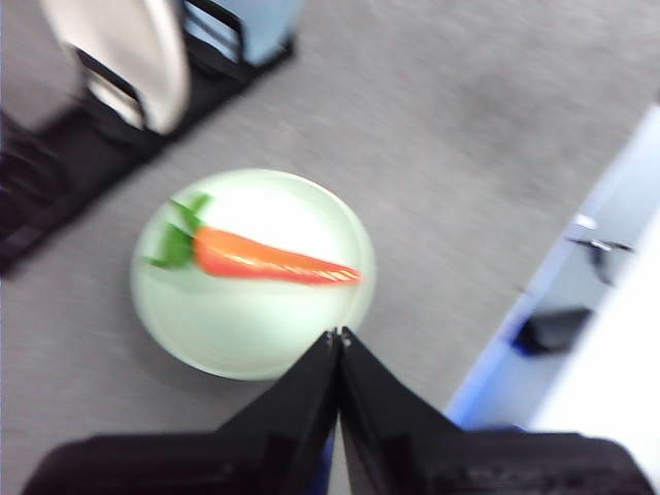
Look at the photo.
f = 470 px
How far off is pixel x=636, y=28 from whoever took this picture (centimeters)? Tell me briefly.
The depth is 61.0 cm.
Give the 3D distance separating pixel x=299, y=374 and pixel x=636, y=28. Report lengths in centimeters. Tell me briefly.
roughly 71.9 cm
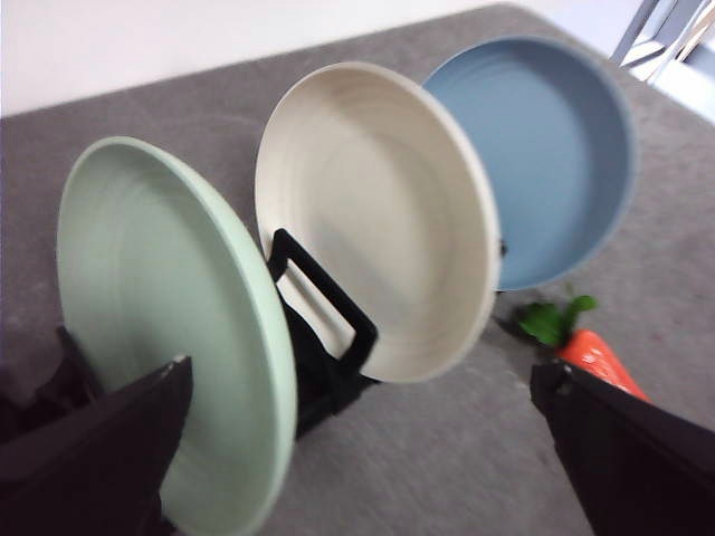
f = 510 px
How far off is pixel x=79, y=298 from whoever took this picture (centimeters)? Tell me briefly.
The depth is 30.4 cm.
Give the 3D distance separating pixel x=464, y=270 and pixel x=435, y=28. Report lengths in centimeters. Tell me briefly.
roughly 65.0 cm
